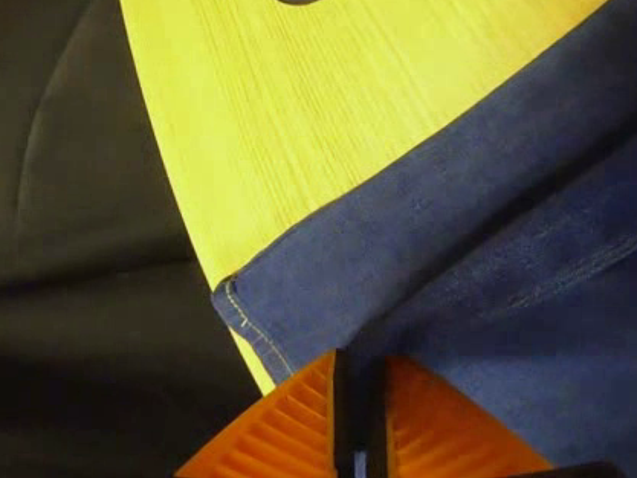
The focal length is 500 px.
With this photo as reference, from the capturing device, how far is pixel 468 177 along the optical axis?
152 mm

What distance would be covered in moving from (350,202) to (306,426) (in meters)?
0.095

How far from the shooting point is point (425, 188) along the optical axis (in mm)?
161

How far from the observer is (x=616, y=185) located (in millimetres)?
121

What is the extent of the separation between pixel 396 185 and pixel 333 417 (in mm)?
92

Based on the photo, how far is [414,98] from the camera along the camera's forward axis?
158mm

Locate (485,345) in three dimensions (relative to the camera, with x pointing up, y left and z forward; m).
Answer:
(-0.042, -0.054, 0.152)

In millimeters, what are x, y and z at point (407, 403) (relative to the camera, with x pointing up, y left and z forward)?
(-49, -21, 117)

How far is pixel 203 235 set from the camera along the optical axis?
217 mm

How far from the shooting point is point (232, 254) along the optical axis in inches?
8.29

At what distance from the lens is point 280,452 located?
9.7 centimetres

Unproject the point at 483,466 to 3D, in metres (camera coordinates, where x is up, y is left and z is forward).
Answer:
(-0.055, -0.032, 0.087)

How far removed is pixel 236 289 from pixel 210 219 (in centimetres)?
3.7

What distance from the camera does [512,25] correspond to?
135mm

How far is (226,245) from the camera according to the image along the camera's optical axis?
0.211m
